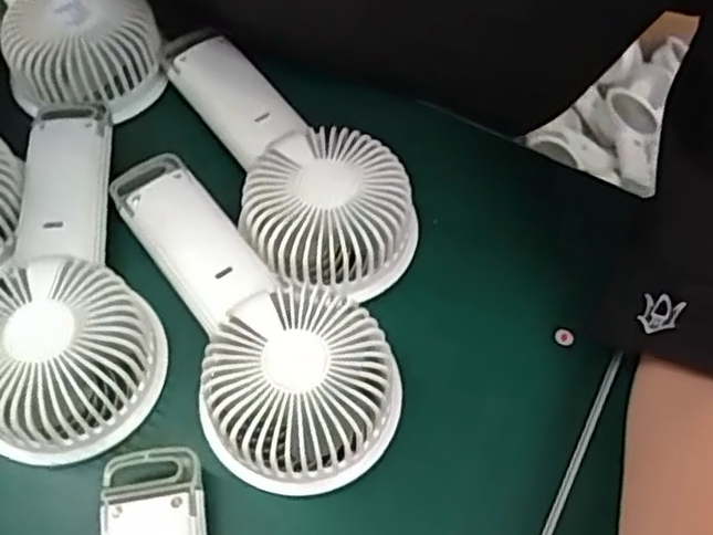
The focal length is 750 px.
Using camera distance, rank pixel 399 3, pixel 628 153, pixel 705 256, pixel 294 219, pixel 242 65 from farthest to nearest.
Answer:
pixel 628 153 > pixel 242 65 > pixel 294 219 > pixel 399 3 > pixel 705 256

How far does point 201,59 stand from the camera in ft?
1.34

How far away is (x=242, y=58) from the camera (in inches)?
16.05

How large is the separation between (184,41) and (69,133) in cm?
8.3

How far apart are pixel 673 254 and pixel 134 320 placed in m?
0.23

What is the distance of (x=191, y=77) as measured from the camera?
0.41 m

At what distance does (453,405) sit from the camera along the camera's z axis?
36.6 cm

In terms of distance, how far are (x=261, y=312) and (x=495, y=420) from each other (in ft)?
0.40

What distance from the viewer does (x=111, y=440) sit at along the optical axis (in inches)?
13.13

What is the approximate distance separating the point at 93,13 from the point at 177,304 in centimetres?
16.6

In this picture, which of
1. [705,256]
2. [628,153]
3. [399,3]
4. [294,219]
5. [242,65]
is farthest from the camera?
[628,153]

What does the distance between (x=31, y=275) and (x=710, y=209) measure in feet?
0.92

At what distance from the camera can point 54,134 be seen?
0.38 metres

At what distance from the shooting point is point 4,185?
1.186 feet

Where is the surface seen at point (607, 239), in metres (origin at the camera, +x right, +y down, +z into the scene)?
(0.127, -0.014, 0.381)

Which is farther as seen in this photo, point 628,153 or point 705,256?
point 628,153

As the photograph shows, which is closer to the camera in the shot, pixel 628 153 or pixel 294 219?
pixel 294 219

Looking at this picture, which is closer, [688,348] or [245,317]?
[688,348]

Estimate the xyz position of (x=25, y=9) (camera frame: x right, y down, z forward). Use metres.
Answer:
(-0.180, -0.140, 0.410)

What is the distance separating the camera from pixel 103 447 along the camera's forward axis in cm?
33.2

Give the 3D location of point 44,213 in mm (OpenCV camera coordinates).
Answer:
(-147, -25, 356)

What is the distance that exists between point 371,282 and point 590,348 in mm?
111

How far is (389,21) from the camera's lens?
33.0 centimetres
